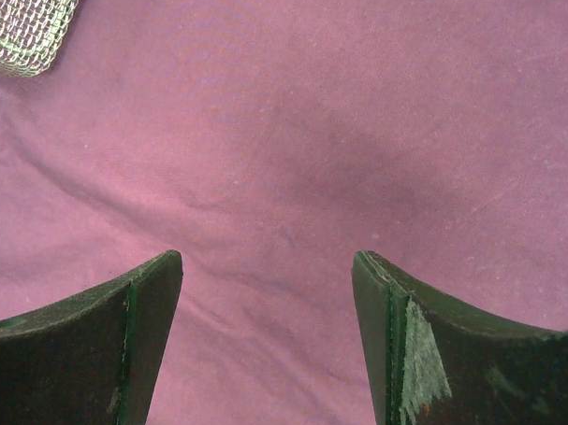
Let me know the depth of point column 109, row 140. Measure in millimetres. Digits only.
265
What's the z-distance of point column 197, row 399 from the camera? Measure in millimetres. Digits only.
273
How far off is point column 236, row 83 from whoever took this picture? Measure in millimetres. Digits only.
241
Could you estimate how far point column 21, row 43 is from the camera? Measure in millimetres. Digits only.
236
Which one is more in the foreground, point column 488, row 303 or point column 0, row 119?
point column 488, row 303
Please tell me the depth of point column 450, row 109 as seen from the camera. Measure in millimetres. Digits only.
213
